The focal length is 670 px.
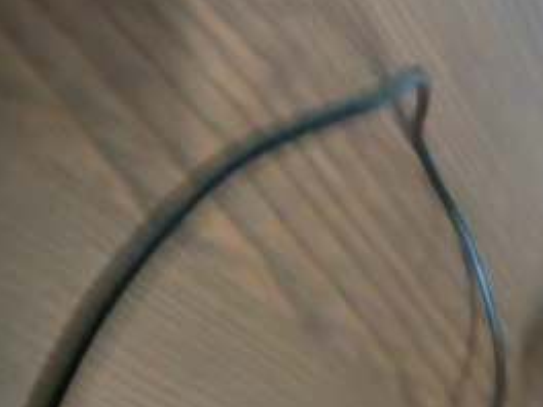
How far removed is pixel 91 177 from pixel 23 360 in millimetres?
57

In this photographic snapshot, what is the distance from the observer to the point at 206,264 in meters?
0.228

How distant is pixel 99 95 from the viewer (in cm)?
19.2

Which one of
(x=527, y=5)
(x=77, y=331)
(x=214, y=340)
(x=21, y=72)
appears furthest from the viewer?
(x=527, y=5)

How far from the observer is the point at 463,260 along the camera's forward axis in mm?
346

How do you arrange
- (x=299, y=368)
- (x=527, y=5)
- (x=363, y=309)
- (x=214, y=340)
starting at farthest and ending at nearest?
1. (x=527, y=5)
2. (x=363, y=309)
3. (x=299, y=368)
4. (x=214, y=340)

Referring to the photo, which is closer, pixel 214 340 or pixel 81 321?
pixel 81 321

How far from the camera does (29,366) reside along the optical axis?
0.185m

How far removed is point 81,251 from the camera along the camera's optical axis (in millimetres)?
193

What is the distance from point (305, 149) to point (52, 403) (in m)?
0.129

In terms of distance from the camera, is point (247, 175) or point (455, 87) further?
point (455, 87)

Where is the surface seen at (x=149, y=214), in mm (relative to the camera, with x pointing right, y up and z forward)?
(-39, -4, 209)

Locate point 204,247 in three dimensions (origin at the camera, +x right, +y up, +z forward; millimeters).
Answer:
(-23, -15, 227)

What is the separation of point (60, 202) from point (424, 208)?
182 mm

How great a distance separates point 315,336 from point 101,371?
99 millimetres

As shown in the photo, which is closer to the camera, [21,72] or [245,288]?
[21,72]

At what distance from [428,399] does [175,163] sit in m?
0.200

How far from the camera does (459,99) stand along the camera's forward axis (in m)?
0.324

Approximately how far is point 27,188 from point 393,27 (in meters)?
0.171

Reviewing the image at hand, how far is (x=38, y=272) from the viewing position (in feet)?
0.603

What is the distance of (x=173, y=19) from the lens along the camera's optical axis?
207 millimetres

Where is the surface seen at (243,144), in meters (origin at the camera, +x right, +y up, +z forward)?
(-0.010, 0.020, 0.233)

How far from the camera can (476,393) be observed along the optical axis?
374 millimetres
